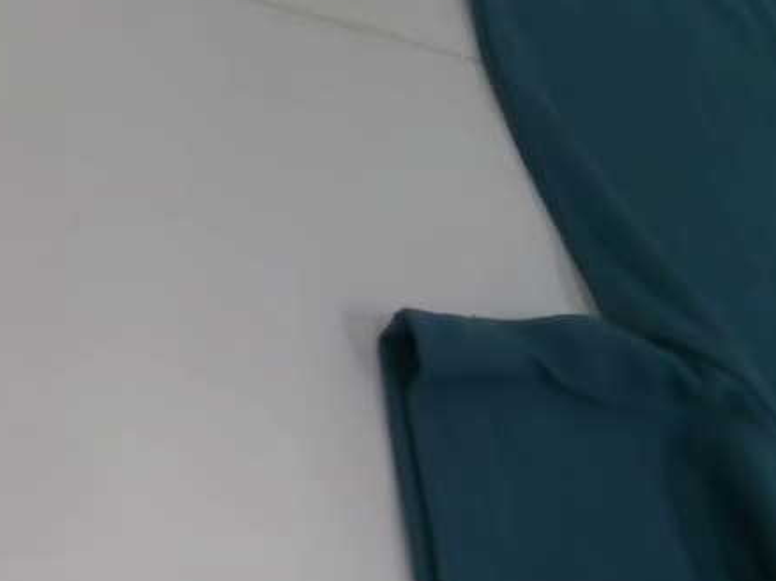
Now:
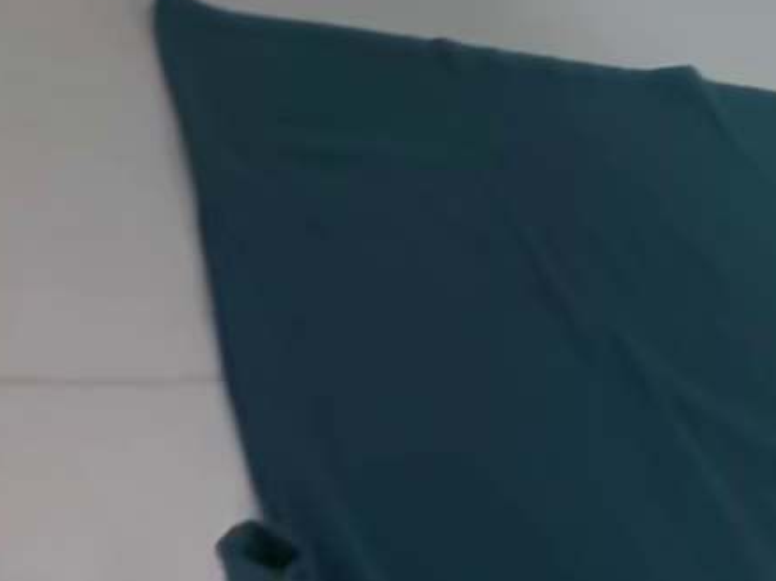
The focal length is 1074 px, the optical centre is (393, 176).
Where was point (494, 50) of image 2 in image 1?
out of view
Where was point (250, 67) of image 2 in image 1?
out of view
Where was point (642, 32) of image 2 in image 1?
out of view
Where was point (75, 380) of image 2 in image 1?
[347, 28]
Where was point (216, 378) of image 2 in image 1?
[474, 62]
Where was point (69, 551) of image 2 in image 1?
[347, 158]
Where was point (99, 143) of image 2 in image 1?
out of view
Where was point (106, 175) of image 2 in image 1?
out of view
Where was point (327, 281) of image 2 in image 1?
[578, 10]
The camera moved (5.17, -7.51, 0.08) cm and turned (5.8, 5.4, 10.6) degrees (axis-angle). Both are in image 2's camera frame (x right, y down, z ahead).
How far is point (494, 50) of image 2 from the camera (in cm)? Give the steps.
Match in image 1: out of view, so can't triangulate
Depth ≈ 69.4 cm
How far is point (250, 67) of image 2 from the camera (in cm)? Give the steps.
Match in image 1: out of view, so can't triangulate
Depth ≈ 58.1 cm
